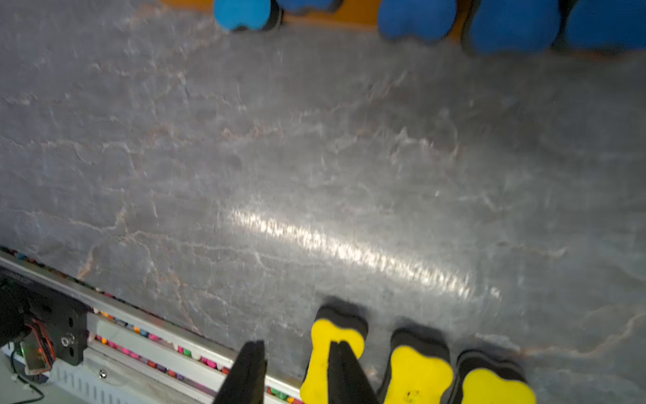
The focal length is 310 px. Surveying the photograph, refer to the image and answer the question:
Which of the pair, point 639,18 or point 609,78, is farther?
point 609,78

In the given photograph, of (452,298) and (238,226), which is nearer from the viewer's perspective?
(452,298)

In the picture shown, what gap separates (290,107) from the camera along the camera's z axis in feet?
0.697

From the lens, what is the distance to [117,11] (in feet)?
0.732

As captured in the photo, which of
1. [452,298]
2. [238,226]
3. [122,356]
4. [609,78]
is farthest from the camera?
[122,356]

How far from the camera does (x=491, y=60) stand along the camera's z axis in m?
0.183

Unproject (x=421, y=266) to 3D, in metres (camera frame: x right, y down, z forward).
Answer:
(0.065, 0.039, 0.219)

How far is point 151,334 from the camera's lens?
0.987ft

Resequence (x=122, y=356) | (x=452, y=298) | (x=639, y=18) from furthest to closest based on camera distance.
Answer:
(x=122, y=356), (x=452, y=298), (x=639, y=18)

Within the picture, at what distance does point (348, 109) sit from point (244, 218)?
0.361 ft

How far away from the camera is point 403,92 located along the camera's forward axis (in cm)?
19.6

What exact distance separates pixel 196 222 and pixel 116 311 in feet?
0.469

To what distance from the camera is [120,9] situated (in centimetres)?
22.2

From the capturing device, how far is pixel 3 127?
277mm

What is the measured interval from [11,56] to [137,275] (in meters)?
0.224

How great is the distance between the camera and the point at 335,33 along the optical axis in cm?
19.6

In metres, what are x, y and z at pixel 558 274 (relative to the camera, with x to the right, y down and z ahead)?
(0.138, 0.040, 0.203)

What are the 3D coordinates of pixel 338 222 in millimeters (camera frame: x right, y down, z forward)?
(10, 12, 225)

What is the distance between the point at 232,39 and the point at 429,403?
0.264m

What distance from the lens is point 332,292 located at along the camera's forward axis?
23.8 cm

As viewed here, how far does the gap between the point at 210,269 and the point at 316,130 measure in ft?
0.466

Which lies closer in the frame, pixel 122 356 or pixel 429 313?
pixel 429 313

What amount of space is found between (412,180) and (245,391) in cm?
16.0
